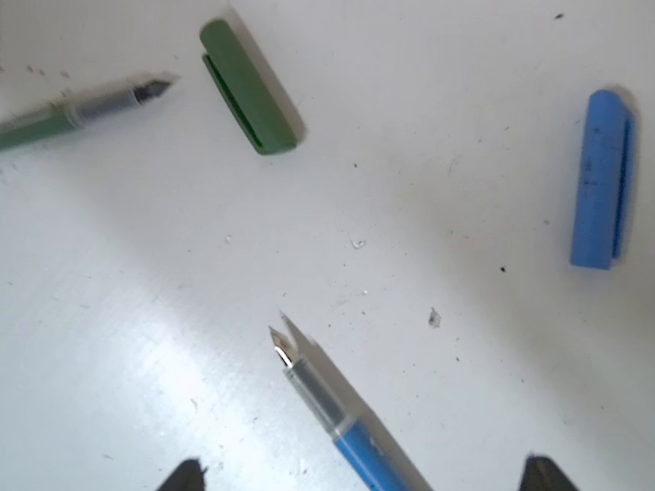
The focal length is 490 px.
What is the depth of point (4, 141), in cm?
21.1
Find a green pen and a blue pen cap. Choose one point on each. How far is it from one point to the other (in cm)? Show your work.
Green pen: pixel (65, 115), depth ~ 20.3 cm
Blue pen cap: pixel (606, 155), depth ~ 16.8 cm
Offset across the image ~ 20.7 cm
Depth offset = 20.3 - 16.8 = 3.5 cm
Straight-line distance = sqrt(offset across the image**2 + depth offset**2) = sqrt(20.7**2 + 3.5**2) = 21.0 cm
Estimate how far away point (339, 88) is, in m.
0.20
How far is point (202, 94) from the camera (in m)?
0.20
